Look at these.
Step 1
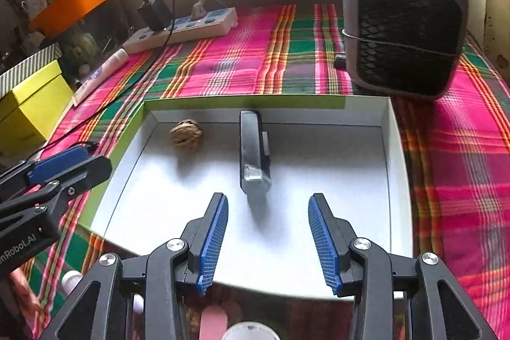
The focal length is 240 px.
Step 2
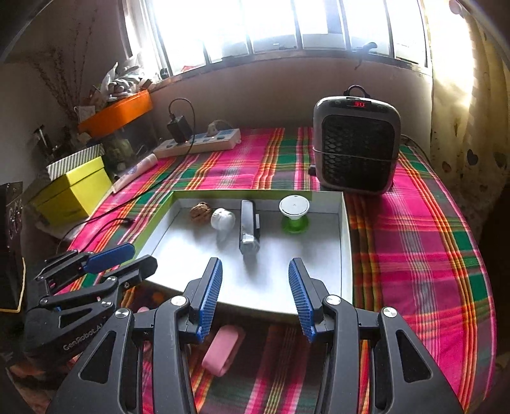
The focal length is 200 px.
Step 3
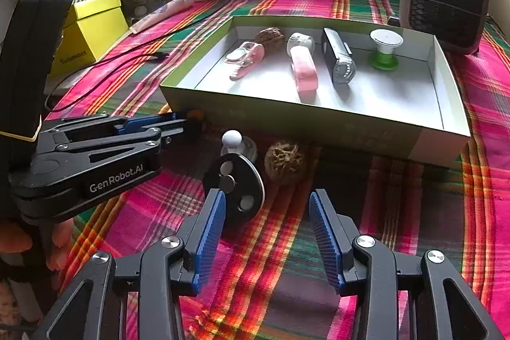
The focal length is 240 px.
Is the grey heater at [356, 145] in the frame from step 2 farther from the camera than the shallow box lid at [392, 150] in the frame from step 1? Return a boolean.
True

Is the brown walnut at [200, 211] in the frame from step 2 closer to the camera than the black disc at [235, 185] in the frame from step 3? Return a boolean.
False

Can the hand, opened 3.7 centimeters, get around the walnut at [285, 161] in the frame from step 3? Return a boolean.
True

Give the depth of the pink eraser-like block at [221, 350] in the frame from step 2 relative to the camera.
12.5 centimeters

